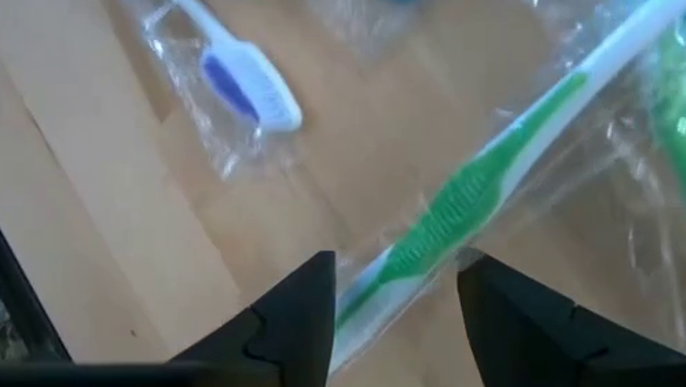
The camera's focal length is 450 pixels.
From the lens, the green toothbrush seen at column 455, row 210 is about 0.10m away.
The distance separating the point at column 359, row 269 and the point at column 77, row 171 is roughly 0.11m.
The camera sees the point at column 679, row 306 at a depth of 0.10m.
